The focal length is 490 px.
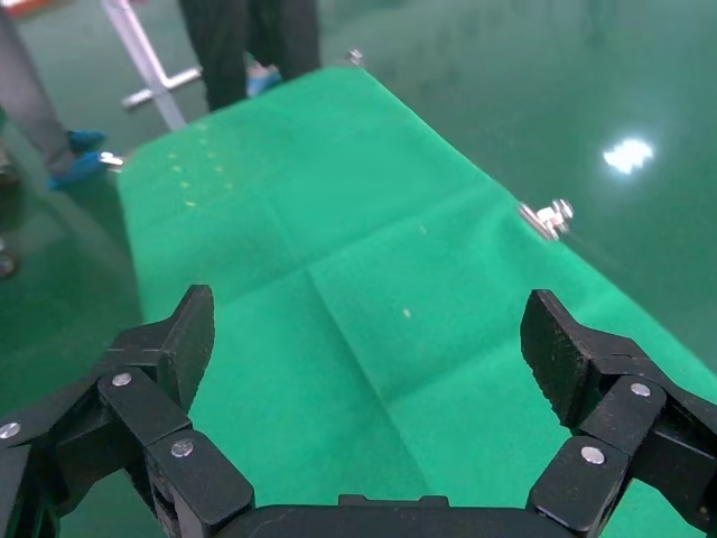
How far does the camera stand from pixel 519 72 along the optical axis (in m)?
1.81

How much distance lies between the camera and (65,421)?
90mm

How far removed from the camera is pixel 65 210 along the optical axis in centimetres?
179.0

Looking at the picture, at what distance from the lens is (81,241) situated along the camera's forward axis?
65.31 inches

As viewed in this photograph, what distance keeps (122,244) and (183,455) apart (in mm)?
1701

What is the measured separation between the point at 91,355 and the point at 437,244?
1104 millimetres

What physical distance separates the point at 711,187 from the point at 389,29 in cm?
149.4

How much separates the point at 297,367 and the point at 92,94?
2394 millimetres

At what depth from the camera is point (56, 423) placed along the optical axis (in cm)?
8.8

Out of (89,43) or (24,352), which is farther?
(89,43)

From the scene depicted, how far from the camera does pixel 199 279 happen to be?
77.6 cm

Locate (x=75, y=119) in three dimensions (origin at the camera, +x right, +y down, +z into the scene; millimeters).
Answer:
(-1355, -716, 2280)

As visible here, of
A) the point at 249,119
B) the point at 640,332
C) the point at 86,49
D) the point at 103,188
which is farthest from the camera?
the point at 86,49

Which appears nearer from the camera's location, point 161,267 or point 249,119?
point 161,267

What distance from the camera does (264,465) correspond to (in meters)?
0.57

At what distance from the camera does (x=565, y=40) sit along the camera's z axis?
1.85m

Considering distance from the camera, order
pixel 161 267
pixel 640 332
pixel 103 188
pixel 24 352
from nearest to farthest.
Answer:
pixel 640 332
pixel 161 267
pixel 24 352
pixel 103 188

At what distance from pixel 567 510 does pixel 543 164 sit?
153.9cm

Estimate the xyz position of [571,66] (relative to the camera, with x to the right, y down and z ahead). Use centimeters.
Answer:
(74.9, -71.2, 174.7)

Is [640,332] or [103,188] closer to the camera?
[640,332]

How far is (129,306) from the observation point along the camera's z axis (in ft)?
4.66

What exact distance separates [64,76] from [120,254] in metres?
1.68

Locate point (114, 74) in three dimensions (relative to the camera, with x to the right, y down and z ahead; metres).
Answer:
(-1.269, -1.011, 2.489)
